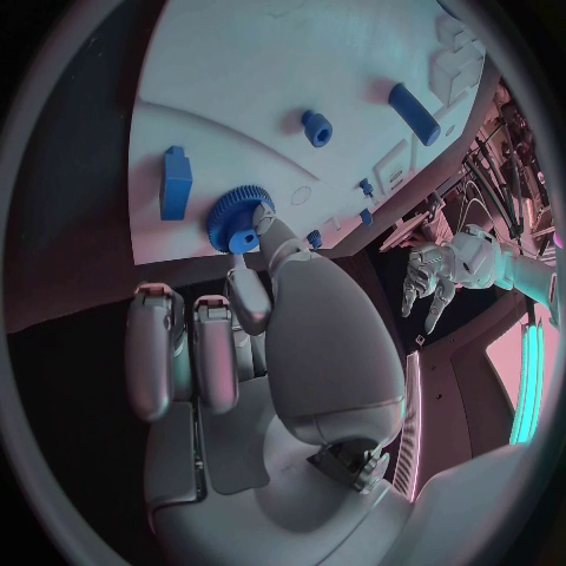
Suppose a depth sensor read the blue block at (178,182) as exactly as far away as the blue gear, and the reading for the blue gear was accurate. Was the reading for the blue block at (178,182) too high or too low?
too high

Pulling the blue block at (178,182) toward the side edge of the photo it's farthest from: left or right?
right

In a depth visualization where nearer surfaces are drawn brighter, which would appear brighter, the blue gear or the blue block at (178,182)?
the blue block

